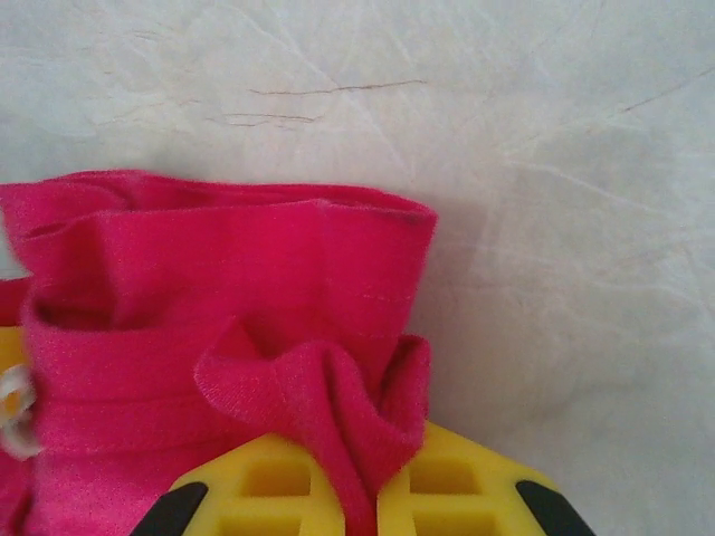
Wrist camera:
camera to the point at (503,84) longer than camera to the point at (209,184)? no
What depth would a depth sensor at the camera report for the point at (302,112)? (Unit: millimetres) Estimated at 110 mm.
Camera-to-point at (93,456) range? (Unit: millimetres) Roughly 106 mm.
